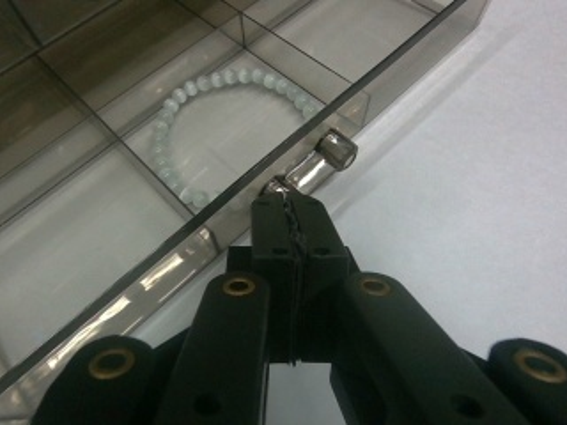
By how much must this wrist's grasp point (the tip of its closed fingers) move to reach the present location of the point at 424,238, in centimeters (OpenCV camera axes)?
(4.5, 0.2, 1.3)

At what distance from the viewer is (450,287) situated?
119 mm

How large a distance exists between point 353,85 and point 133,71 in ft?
0.33

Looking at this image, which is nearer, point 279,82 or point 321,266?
point 321,266

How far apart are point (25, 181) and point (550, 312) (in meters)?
0.18

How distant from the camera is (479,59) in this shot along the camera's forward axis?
0.16 m

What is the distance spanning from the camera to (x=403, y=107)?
152 millimetres

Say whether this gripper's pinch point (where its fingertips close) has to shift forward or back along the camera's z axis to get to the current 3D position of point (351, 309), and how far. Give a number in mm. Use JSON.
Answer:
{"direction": "back", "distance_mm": 46}

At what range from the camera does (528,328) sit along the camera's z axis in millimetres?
113

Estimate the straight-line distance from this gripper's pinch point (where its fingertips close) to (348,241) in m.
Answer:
0.03

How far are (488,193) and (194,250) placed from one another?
98 mm

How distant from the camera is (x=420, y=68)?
15.4 cm

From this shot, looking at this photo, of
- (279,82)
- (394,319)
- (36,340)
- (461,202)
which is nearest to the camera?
(394,319)

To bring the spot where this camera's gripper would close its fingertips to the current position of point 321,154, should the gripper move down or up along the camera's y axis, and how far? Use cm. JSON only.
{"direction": "up", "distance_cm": 2.5}

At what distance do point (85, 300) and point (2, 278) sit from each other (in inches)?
1.27

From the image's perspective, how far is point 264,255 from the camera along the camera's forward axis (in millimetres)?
72

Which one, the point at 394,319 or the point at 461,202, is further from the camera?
the point at 461,202

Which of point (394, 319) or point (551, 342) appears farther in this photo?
point (551, 342)

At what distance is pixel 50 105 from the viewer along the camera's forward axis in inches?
5.99

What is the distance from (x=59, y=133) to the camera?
148 mm

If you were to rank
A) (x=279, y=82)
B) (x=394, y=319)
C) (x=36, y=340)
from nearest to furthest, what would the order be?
1. (x=394, y=319)
2. (x=36, y=340)
3. (x=279, y=82)

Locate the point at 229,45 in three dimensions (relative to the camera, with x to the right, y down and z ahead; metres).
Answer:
(-0.024, -0.075, 0.170)

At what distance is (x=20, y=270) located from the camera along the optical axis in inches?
4.79

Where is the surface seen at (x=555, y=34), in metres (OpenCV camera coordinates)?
(0.111, -0.073, 0.168)

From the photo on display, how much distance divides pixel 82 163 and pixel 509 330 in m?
0.15

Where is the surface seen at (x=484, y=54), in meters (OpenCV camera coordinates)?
(0.081, -0.065, 0.164)

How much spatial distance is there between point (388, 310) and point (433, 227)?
0.234ft
